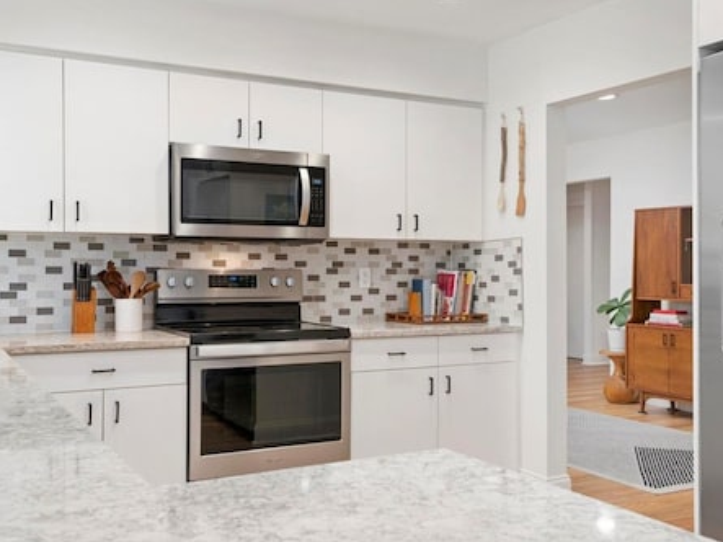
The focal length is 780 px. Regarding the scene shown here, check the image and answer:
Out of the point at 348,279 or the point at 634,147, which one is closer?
the point at 348,279

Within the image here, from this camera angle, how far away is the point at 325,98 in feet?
12.8

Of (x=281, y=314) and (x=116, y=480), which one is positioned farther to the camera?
(x=281, y=314)

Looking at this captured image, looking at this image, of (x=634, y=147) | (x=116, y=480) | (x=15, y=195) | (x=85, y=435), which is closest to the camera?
(x=116, y=480)

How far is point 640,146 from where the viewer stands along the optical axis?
24.0 ft

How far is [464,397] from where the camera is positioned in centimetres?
396

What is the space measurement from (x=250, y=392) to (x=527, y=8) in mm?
2199

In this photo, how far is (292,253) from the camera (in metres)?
4.11

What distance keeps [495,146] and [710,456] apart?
2.29 m

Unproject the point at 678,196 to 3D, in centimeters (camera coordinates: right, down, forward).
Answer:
(282, -66, 690)

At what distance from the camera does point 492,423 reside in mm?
4034

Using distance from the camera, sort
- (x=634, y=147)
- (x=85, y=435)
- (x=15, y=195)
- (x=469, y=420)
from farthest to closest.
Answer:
(x=634, y=147)
(x=469, y=420)
(x=15, y=195)
(x=85, y=435)

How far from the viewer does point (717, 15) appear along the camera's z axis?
2.39 metres

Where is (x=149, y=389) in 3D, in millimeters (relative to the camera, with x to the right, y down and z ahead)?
(-865, 482, 3176)

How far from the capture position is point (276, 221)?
3.70 meters

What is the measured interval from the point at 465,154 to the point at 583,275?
5.32m

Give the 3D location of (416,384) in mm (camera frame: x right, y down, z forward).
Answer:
(273, 557, 3819)

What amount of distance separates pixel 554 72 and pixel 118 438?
8.73 ft

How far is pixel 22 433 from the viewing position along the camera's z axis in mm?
1394

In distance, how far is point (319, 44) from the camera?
12.6 ft

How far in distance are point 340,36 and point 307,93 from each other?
0.35 meters

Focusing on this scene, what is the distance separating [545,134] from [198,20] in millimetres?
1785
